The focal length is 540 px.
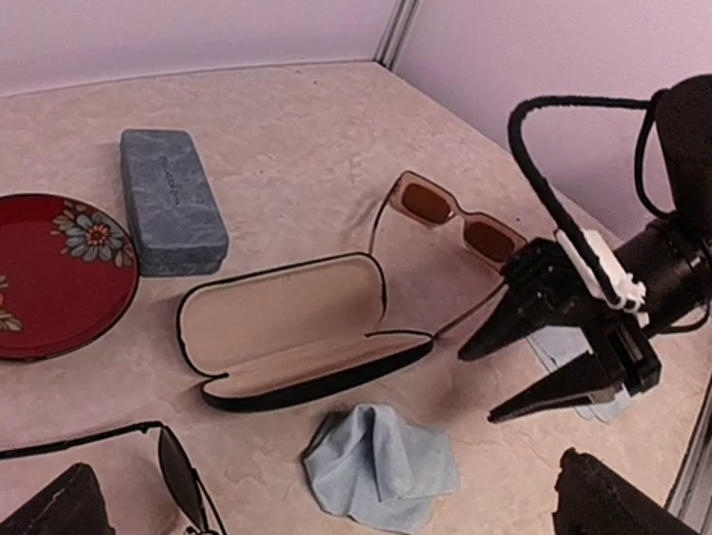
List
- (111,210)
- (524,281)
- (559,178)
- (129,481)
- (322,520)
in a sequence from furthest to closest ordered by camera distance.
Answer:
(559,178) > (111,210) > (322,520) > (129,481) > (524,281)

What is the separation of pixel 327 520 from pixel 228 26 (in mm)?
623

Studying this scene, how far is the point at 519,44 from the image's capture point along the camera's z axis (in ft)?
2.574

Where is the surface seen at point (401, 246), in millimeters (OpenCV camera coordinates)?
(43, -19, 505)

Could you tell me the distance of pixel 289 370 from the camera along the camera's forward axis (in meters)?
0.354

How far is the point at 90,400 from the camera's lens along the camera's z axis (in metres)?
0.287

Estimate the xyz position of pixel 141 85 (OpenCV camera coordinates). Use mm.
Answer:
(-253, -213, 575)

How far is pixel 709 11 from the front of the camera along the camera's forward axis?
0.565 m

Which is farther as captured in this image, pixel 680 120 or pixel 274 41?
pixel 274 41

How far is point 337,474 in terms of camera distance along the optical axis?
0.311m

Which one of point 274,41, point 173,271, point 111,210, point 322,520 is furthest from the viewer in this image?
point 274,41

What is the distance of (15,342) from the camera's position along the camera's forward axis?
28.3cm

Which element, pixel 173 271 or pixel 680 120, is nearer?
pixel 680 120

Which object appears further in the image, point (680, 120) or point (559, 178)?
point (559, 178)

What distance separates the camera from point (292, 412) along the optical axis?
33.5 cm

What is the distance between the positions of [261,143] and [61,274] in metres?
0.287

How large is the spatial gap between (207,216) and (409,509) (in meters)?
0.252

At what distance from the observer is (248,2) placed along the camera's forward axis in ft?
2.156

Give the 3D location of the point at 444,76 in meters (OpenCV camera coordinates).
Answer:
(0.159, -0.335, 0.902)

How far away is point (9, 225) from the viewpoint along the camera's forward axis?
34.5 centimetres

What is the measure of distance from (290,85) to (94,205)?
375mm

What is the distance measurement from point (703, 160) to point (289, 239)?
13.16 inches

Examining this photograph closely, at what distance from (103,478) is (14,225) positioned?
0.688ft
